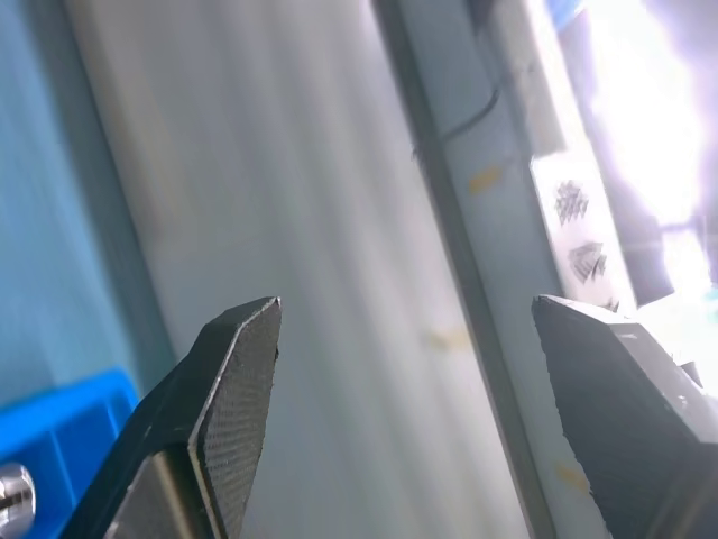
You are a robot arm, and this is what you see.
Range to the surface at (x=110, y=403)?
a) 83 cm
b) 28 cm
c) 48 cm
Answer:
b)
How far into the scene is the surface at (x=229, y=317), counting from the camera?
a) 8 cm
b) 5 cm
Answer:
a)
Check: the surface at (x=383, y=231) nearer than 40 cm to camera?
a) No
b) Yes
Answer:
a)
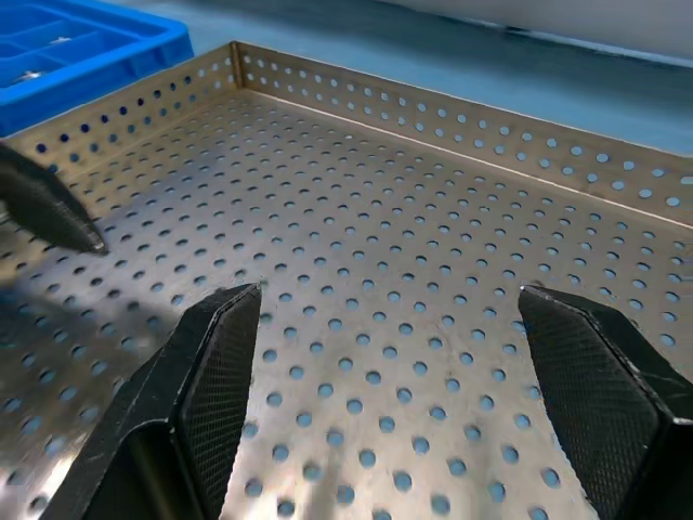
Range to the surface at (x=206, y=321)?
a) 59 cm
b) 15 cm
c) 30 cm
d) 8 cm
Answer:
d)
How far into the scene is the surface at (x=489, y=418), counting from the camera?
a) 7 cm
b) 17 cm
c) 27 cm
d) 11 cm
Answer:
b)
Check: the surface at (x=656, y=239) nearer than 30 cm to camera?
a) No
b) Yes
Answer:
b)
